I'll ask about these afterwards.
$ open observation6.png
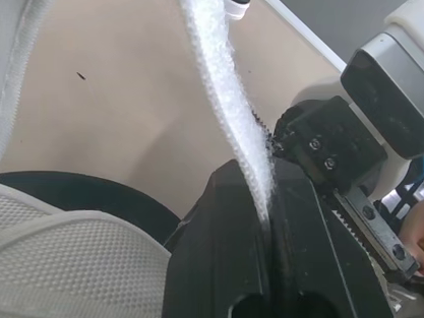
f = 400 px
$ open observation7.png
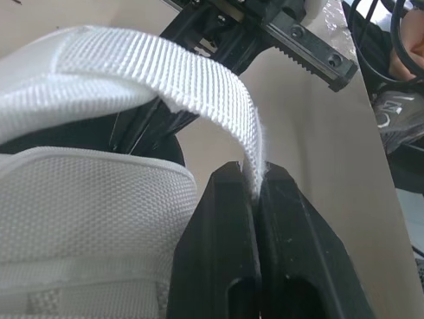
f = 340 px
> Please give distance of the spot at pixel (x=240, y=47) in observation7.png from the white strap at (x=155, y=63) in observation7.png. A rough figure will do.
Estimated: 9 cm.
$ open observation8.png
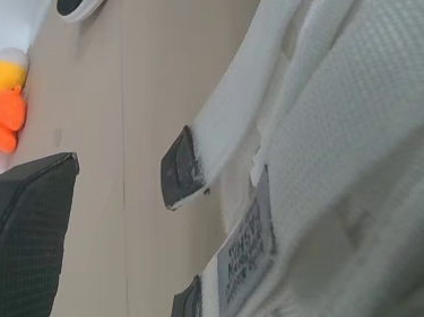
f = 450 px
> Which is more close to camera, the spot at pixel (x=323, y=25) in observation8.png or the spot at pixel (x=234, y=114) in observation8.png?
The spot at pixel (x=323, y=25) in observation8.png is nearer the lens.
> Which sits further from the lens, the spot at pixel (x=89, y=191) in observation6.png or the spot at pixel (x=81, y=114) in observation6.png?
The spot at pixel (x=81, y=114) in observation6.png is the more distant one.
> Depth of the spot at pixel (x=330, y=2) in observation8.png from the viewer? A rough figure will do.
Close to 7 cm.
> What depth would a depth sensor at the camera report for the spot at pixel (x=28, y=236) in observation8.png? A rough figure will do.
About 7 cm.
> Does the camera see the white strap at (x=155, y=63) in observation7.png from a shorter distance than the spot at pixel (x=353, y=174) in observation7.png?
Yes
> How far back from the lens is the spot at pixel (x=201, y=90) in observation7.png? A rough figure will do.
Maybe 7 cm.
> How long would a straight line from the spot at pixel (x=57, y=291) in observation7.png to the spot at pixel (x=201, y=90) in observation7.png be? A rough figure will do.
Close to 6 cm.
